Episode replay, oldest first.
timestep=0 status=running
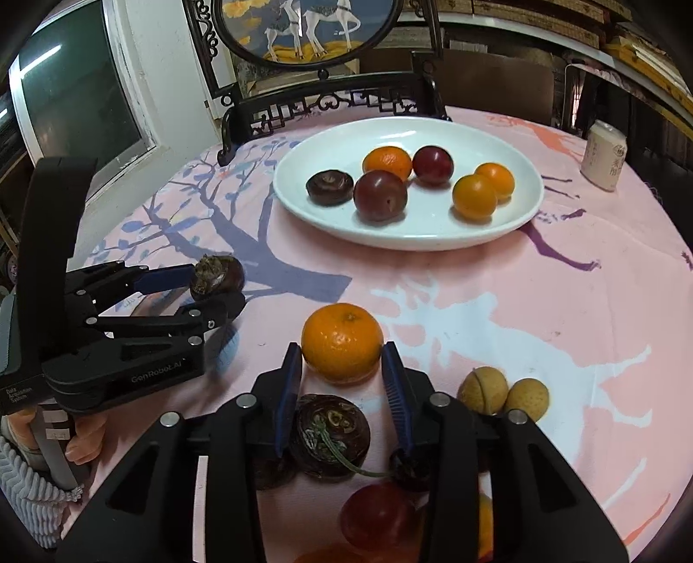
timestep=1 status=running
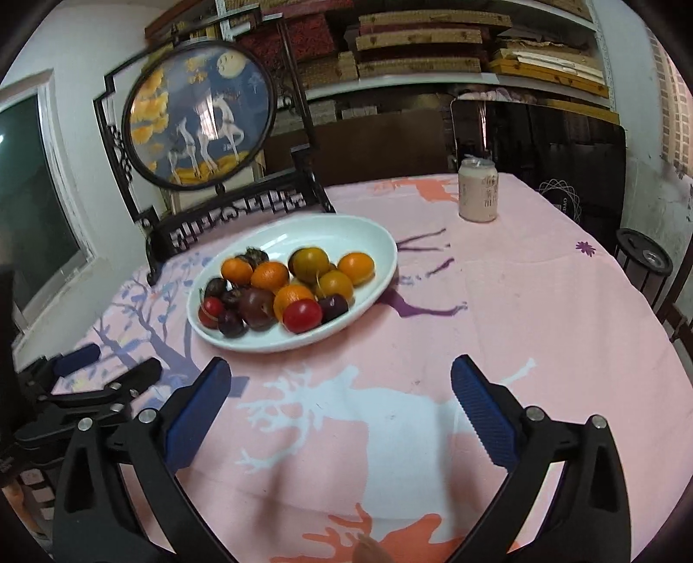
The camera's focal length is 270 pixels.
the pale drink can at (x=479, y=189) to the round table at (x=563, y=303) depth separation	13.4 centimeters.
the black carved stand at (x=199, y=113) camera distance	35.7 centimeters.
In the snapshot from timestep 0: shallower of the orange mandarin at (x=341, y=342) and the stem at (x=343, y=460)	The stem.
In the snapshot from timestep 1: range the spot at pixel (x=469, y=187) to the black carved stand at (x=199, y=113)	47.4 centimeters.
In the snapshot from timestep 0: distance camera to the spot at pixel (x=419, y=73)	32.8 centimeters.
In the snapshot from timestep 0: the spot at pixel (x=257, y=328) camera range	16.4 centimeters.
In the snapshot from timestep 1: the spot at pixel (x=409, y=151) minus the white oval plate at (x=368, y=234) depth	67.1 centimeters.
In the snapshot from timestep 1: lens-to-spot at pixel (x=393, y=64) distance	80.7 centimeters.
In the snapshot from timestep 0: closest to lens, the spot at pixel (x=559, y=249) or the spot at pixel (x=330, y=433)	The spot at pixel (x=330, y=433).
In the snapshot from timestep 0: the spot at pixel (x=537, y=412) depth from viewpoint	8.7 centimeters.
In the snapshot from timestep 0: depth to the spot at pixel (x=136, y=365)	8.1 centimeters.
